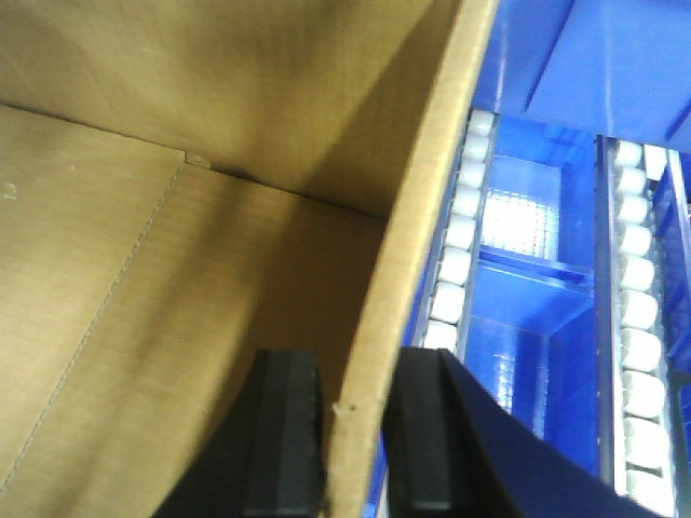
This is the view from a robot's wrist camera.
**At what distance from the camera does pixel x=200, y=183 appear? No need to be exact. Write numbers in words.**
Thirty-one centimetres

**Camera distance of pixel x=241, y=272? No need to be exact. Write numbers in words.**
Twenty-nine centimetres

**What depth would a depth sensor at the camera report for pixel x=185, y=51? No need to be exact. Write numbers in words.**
Twenty-three centimetres

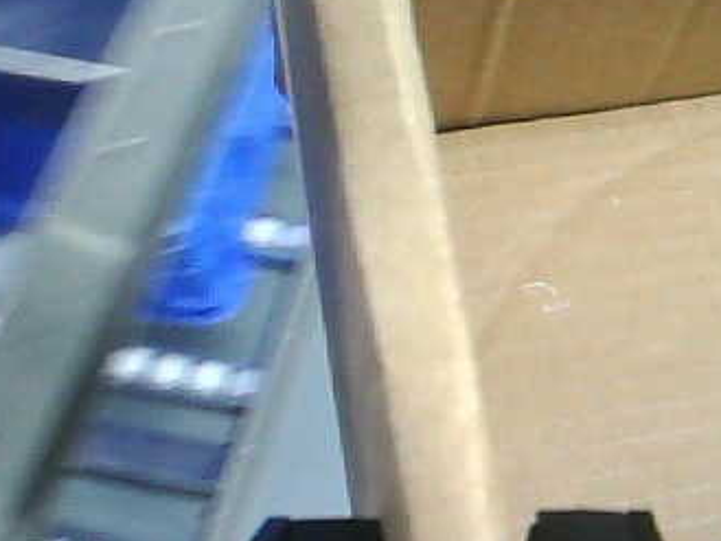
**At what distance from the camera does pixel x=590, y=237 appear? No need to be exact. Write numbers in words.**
Thirty-two centimetres

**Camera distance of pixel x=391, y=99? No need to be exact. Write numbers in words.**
Nine centimetres

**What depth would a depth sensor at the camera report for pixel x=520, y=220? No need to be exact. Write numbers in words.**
Thirty-two centimetres

